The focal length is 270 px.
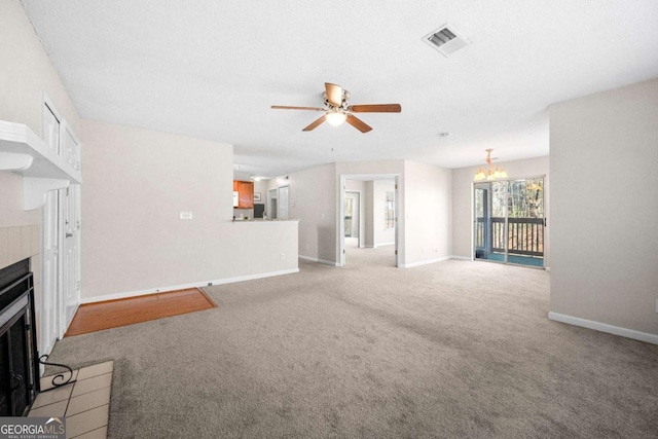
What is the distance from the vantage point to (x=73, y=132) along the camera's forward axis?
3.12 metres

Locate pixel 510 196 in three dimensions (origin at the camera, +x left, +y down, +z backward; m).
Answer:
(-4.43, -0.55, -6.70)

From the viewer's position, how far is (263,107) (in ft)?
10.7

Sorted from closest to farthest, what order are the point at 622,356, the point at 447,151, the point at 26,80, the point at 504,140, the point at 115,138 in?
the point at 26,80 < the point at 622,356 < the point at 115,138 < the point at 504,140 < the point at 447,151

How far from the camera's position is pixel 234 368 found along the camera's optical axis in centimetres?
211

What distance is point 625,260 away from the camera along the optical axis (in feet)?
8.82

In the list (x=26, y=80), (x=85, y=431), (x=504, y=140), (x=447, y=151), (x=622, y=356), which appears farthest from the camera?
(x=447, y=151)

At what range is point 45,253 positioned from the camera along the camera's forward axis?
2.21 metres

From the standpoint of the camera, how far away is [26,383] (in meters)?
1.64

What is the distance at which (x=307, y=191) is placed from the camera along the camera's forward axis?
7.48 meters

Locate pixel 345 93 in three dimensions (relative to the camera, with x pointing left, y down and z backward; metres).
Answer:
(-0.16, -1.23, -2.66)

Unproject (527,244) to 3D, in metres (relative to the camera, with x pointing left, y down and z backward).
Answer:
(-5.04, 0.63, -6.95)

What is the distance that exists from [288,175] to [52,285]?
6.32m

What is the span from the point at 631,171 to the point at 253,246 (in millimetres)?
5075

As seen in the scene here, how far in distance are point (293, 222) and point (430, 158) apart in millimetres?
3386

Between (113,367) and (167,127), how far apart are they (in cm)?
315

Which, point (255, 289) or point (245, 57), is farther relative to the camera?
point (255, 289)

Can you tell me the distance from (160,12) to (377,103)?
2104 millimetres

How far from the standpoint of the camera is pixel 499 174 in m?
5.61

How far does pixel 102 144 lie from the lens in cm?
372

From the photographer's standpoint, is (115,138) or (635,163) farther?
(115,138)

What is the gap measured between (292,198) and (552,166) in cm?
617
